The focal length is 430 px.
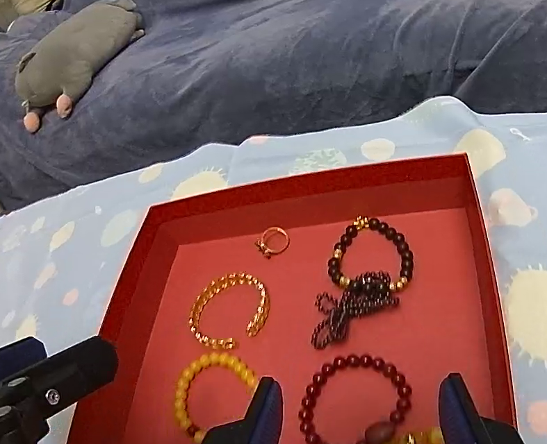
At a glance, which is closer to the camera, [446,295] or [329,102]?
[446,295]

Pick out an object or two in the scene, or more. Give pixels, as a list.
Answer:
- dark red bead bracelet [354,409]

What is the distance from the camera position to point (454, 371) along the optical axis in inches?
8.24

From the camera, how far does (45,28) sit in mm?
1254

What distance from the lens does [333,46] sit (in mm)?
751

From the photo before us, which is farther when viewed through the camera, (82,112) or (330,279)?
(82,112)

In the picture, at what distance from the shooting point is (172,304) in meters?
0.325

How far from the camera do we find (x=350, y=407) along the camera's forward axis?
0.720 feet

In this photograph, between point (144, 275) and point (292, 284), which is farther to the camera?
point (144, 275)

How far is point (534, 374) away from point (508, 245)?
0.089 meters

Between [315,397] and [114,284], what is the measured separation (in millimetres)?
227

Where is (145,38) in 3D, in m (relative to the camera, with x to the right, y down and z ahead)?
(-0.391, -0.539, 1.148)

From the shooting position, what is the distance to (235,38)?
862mm

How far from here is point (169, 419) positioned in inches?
10.05

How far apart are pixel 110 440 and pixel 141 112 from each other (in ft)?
2.610

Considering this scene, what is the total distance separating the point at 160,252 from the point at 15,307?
0.230 metres

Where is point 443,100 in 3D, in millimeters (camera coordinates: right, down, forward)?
(148, -114, 360)

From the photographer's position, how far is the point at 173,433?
0.247 m
